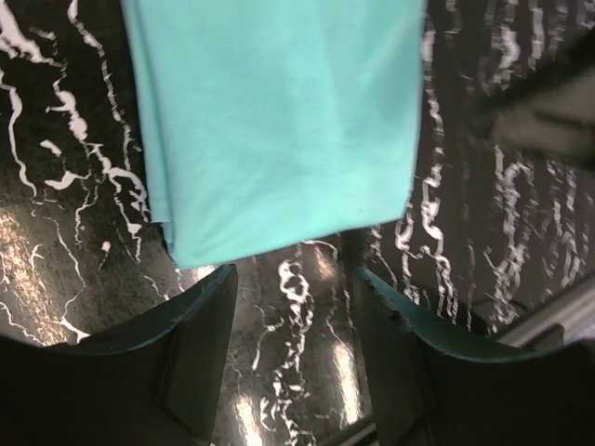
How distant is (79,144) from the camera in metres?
0.221

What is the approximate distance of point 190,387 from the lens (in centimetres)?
9.0

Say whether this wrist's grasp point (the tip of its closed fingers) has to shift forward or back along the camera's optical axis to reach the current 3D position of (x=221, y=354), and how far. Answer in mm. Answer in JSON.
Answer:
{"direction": "back", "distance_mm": 26}

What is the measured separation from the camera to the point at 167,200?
0.764 feet

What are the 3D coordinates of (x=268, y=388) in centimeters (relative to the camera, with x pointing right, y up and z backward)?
(-2.7, -14.5, -32.2)

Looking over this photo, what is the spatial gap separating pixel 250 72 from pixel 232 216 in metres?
0.096

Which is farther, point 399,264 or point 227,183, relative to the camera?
point 399,264

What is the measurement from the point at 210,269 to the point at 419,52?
24.7 centimetres

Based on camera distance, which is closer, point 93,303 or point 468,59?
point 93,303

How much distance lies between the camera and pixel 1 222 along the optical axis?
0.687 ft

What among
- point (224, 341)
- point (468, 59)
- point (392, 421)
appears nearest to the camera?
point (392, 421)

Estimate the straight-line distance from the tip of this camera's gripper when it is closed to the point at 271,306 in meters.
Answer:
0.167

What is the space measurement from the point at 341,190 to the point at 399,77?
105 mm

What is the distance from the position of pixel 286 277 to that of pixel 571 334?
21.73 inches

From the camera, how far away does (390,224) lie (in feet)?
1.166

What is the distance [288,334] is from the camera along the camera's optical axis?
0.321 meters

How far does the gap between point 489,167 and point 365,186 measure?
0.205 meters

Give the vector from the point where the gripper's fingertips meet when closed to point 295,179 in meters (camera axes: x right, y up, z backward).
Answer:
(-0.001, 0.053, -0.116)

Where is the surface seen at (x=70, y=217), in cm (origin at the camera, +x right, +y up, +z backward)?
(-14.4, 0.5, -22.5)

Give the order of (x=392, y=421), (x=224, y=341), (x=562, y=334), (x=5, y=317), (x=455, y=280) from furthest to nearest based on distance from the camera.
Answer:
(x=562, y=334) > (x=455, y=280) > (x=5, y=317) > (x=224, y=341) > (x=392, y=421)

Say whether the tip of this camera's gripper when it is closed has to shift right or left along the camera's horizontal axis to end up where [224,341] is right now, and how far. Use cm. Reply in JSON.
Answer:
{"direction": "left", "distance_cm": 2.4}

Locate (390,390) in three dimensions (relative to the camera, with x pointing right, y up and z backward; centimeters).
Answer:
(2.4, -4.3, -9.4)

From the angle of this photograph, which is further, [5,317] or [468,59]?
[468,59]

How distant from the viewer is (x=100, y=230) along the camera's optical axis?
0.772 ft

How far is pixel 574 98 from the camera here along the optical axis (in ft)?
0.654

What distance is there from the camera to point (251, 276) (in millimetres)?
294

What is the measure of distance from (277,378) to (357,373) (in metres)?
0.093
